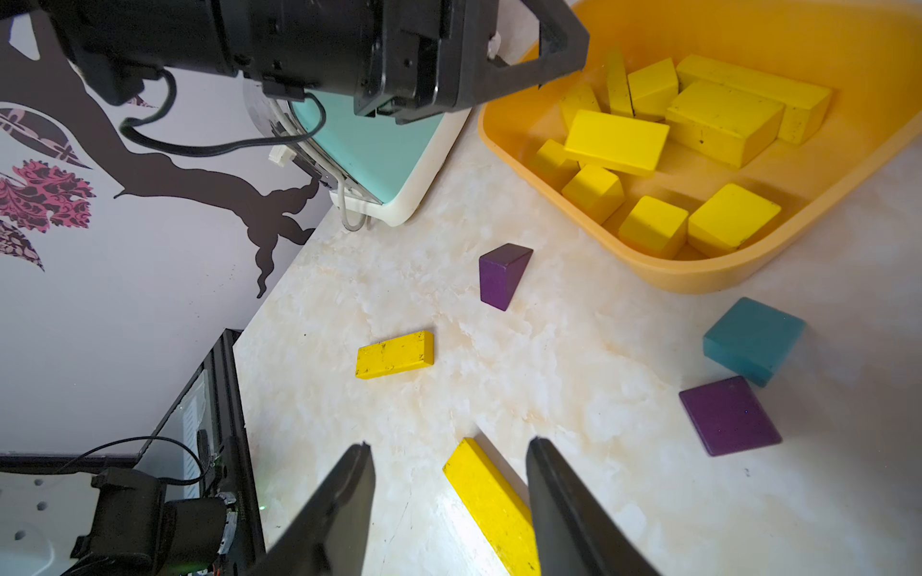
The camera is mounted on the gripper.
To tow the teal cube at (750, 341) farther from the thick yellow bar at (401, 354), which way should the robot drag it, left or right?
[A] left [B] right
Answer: B
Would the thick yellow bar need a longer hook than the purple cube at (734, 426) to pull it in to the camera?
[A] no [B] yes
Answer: B
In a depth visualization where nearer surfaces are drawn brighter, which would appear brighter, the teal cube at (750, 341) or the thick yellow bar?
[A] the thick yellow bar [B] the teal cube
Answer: B
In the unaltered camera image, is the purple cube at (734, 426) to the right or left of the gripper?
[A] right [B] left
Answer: A
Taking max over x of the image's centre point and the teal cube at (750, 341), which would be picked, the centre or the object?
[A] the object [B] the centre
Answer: A
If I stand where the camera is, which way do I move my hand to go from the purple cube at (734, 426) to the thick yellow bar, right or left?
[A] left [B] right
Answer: A
